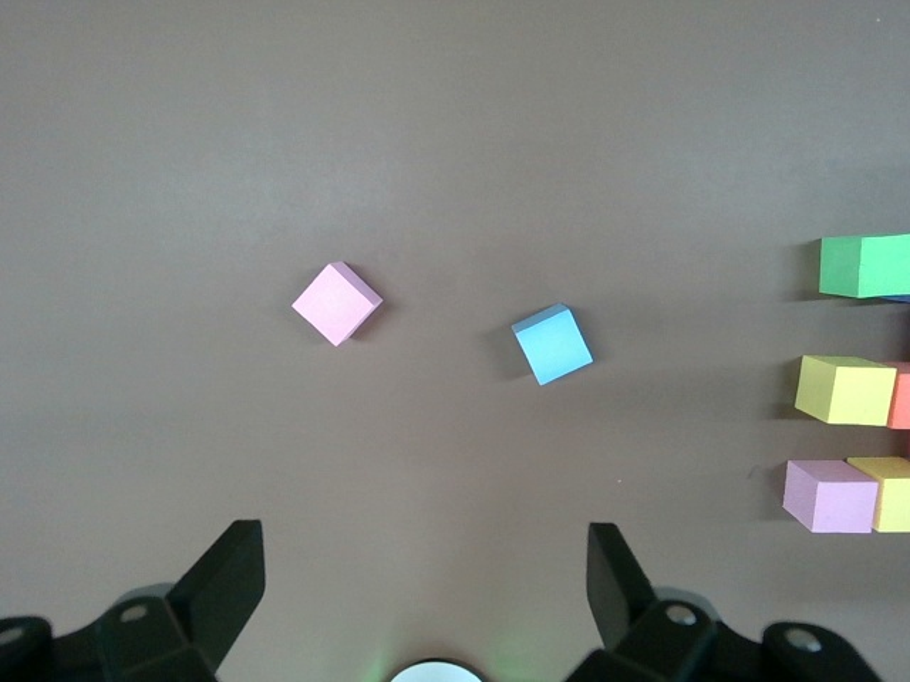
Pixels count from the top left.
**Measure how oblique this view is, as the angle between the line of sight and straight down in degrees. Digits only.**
10

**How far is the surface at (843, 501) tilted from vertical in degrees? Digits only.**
88

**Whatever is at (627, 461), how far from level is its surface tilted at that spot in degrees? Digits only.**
0

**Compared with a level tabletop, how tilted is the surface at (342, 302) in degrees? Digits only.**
0

